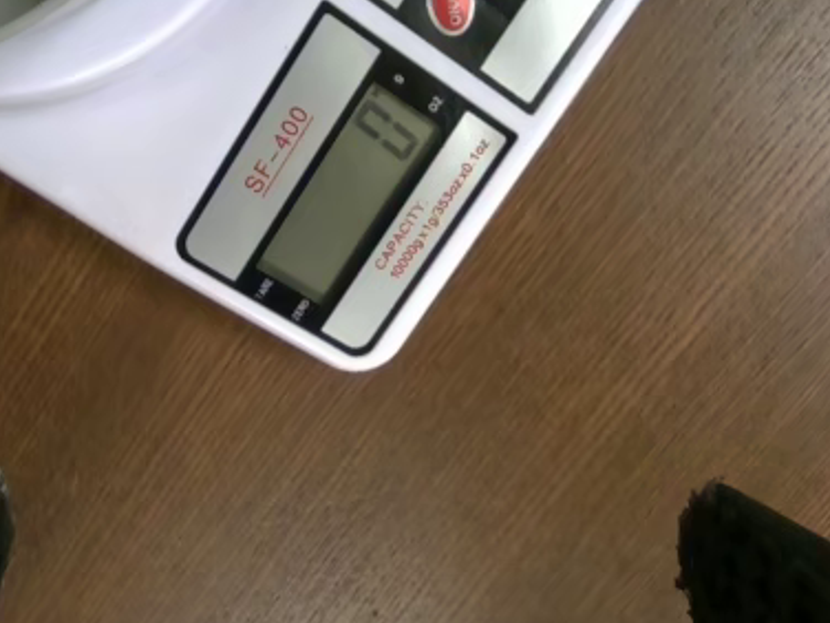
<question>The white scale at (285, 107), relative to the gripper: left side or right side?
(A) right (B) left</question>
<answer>B</answer>
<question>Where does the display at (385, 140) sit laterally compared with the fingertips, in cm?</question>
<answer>Right: 0.7 centimeters.</answer>
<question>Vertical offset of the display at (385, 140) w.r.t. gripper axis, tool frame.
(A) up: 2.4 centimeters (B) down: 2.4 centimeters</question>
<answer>A</answer>
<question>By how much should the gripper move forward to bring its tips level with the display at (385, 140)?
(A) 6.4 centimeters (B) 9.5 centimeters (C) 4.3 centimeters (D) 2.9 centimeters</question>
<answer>B</answer>
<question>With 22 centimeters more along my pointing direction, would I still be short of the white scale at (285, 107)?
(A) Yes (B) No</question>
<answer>B</answer>
